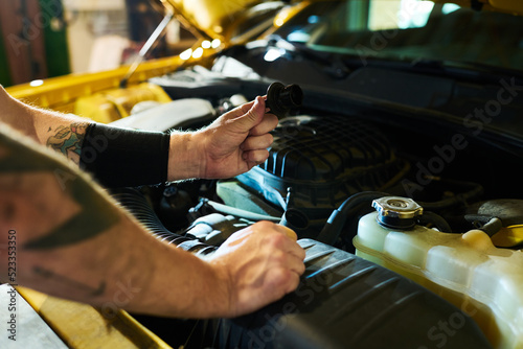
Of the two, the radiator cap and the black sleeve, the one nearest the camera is the radiator cap.
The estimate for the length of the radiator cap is 2.6 inches.
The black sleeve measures 3.8 inches across.
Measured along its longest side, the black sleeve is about 5.8 inches.
